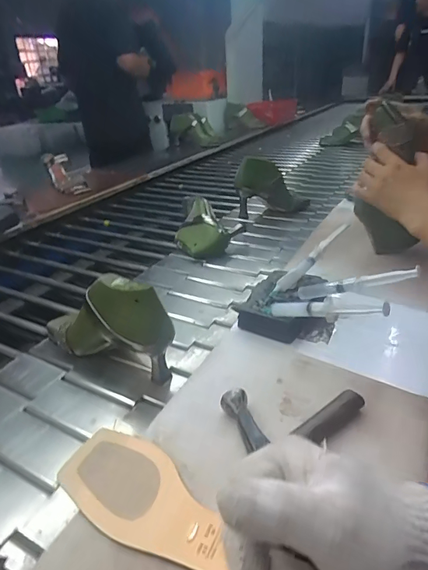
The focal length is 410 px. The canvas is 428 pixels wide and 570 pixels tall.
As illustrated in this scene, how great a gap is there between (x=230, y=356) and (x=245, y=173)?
64.2cm

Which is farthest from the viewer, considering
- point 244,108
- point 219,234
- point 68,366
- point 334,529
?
point 244,108

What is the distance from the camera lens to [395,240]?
2.375 feet

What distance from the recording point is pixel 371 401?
0.428 m

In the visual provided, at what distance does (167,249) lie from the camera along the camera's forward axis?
95.4cm

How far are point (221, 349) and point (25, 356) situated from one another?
313mm

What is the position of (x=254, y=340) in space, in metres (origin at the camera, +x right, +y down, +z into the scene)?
(0.053, 0.071, 0.530)

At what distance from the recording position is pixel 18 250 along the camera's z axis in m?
0.989

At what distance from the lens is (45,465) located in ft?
1.463

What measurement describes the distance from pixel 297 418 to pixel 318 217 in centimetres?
76.9

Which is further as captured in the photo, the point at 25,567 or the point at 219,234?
the point at 219,234

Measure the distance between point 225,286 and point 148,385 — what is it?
0.891ft

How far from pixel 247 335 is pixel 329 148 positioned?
1.606 meters

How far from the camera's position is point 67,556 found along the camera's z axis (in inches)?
12.10

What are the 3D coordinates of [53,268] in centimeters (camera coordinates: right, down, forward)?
(-34.7, -3.6, 88.3)

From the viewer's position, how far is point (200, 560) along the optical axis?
0.292m

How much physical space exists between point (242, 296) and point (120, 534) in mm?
485

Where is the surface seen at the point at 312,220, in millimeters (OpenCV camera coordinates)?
(258, -171, 1076)

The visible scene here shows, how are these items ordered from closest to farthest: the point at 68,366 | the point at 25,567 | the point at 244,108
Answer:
the point at 25,567 < the point at 68,366 < the point at 244,108

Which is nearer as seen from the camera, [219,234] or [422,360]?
[422,360]

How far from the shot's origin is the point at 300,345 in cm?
51.1

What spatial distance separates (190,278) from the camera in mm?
813
